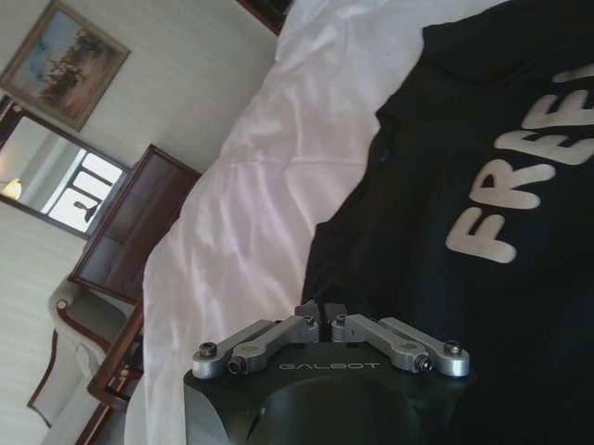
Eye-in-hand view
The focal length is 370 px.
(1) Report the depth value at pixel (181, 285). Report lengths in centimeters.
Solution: about 83.9 cm
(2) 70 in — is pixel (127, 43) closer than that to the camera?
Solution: no
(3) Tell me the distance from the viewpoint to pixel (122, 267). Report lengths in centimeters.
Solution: about 275.1 cm
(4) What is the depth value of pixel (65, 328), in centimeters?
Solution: about 242.7 cm
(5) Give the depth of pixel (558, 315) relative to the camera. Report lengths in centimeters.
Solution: about 18.2 cm
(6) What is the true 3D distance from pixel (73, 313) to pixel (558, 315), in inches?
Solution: about 113.2 in
